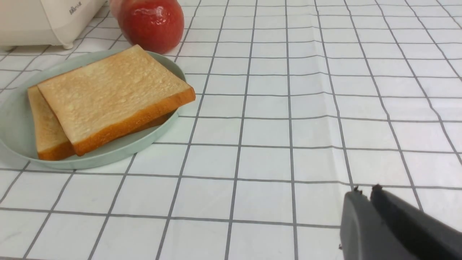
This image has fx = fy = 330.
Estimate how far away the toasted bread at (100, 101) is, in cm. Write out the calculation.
Physical span: about 11.0 cm
Opposite edges: (58, 120), (171, 72)
Apparent span = sqrt((171 - 58)^2 + (120 - 72)^2) = 123 px
Distance = focal length * physical span / apparent span = 330 * 11.0 / 123 = 29.5 cm
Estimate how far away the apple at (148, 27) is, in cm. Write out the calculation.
Physical span: about 7.8 cm
Opposite edges: (120, 27), (184, 27)
Apparent span = 184 - 120 = 64 px
Distance = focal length * physical span / apparent span = 330 * 7.8 / 64 = 40.2 cm
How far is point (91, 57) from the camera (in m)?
0.402
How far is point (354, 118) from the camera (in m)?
0.316
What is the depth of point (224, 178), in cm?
27.6
